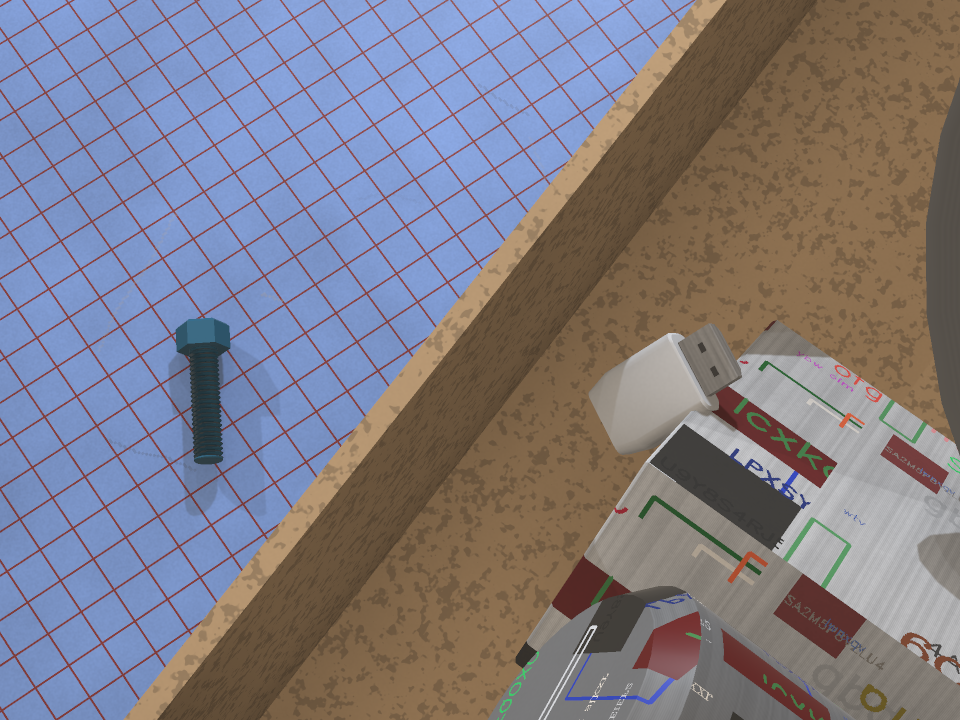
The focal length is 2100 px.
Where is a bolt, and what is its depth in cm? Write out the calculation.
Pixel: (204, 382)
Edges: (203, 318), (203, 463)
Apparent span = 463 - 318 = 145 px
Real span: about 3.9 cm
Depth = focal length * real span / apparent span = 2100 * 3.9 / 145 = 56.5 cm
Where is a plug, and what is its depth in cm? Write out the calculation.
Pixel: (663, 387)
Edges: (603, 425), (729, 349)
Apparent span = sqrt((729 - 603)^2 + (425 - 349)^2) = 147 px
Real span: about 3.4 cm
Depth = focal length * real span / apparent span = 2100 * 3.4 / 147 = 48.6 cm
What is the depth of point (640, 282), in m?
0.58
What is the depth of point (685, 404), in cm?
47.2
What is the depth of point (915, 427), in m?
0.52
